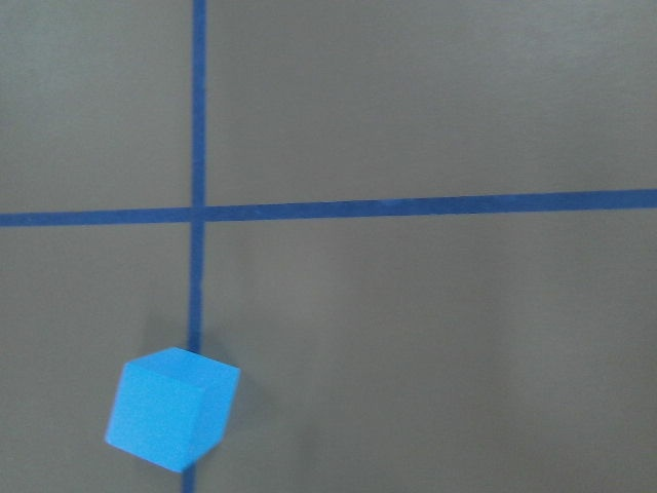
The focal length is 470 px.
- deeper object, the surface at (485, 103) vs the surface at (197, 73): The surface at (197, 73)
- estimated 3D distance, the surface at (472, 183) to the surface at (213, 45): 7.5 inches
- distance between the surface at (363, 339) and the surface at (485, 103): 6.0 inches
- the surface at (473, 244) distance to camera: 10.6 inches
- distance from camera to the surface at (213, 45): 12.3 inches
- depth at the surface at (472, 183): 10.6 inches
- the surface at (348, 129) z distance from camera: 11.3 inches
